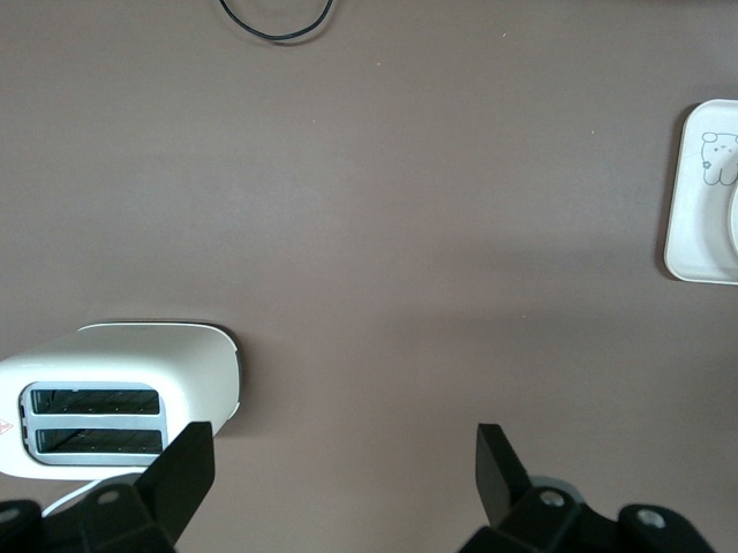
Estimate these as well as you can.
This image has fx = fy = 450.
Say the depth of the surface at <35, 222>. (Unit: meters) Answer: About 0.574 m.
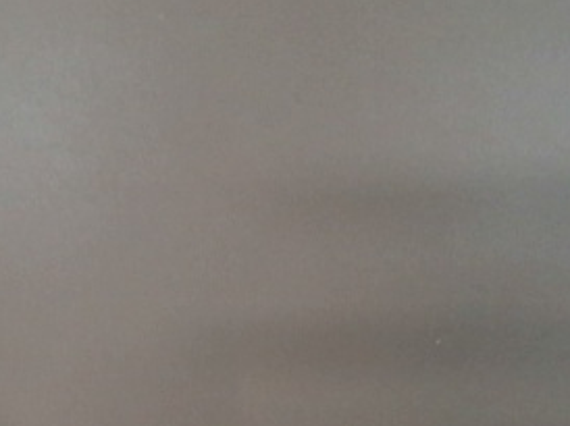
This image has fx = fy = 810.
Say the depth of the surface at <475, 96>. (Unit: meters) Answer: About 0.553 m.
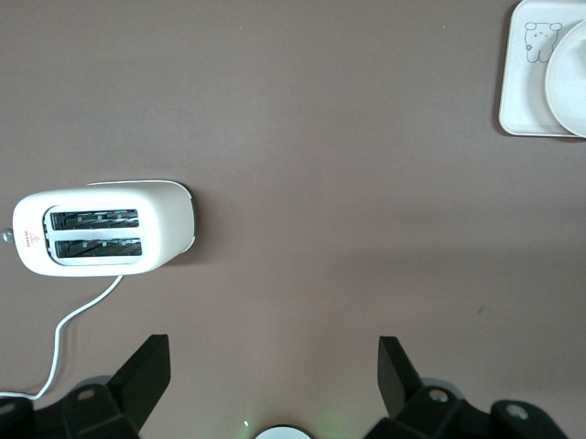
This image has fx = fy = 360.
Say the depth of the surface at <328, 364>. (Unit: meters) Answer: About 0.697 m.
